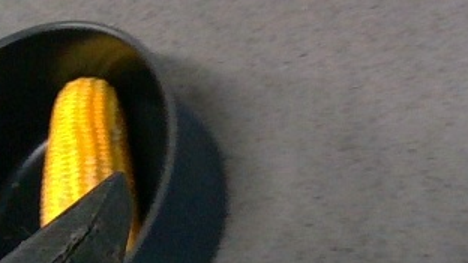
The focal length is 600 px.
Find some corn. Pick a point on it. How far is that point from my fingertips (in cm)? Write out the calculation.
Where the fingertips would meet: pixel (361, 188), depth: about 10.0 cm
Corn: pixel (89, 128), depth: about 33.7 cm
Ahead = object depth - fingertip depth = 33.7 - 10.0 = 23.7 cm
Right of the fingertips: about -13.5 cm
Down from the fingertips: about 2.0 cm
Distance = sqrt(ahead^2 + right^2 + down^2) = sqrt(23.7^2 + (-13.5)^2 + 2.0^2) = 27.3 cm
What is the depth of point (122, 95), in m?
0.37
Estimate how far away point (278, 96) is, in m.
0.38
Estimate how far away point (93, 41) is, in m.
0.33
